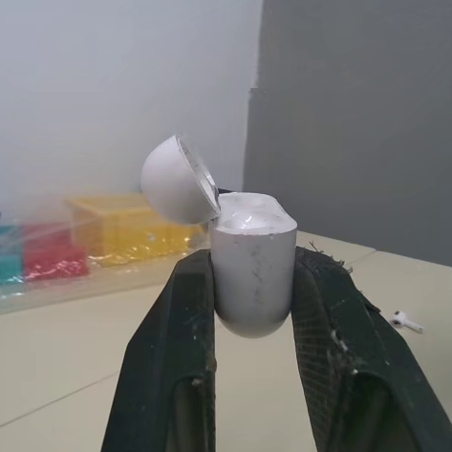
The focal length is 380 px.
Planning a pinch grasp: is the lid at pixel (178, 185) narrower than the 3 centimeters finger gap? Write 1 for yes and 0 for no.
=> 1
